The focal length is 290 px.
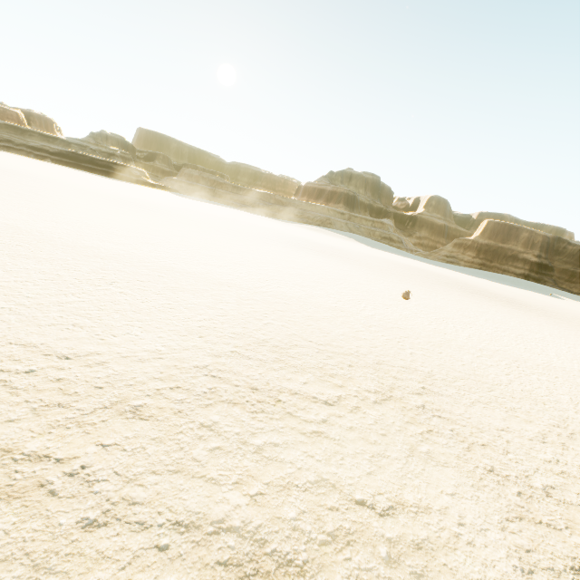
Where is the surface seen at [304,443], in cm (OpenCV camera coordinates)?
(18, 183, 346)

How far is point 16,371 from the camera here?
3.44m

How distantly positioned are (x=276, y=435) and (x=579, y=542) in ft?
11.1

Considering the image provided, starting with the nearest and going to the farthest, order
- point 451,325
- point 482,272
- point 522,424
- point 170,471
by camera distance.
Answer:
point 170,471 < point 522,424 < point 451,325 < point 482,272

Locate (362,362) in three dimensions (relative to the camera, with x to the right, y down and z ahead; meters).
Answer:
(1.52, 1.52, 6.04)

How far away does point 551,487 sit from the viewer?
379 centimetres

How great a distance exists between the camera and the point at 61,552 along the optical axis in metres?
1.96

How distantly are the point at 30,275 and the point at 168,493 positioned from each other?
6.12 meters

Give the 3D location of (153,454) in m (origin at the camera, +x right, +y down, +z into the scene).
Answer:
(-1.33, 1.60, 2.83)

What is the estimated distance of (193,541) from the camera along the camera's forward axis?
2209 millimetres

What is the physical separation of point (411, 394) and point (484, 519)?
2.27m

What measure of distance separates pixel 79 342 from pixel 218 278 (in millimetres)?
5448

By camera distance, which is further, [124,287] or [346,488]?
[124,287]

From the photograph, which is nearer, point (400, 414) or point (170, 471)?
point (170, 471)

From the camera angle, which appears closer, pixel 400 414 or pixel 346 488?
pixel 346 488

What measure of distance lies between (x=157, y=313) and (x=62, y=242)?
584 cm

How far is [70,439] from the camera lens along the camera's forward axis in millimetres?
2768

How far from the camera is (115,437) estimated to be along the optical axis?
9.54 feet

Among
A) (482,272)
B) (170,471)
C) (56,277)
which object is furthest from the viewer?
(482,272)

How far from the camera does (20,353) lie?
3736 millimetres

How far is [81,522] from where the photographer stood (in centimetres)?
215

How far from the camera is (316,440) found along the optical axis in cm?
355

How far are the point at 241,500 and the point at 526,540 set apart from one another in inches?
115
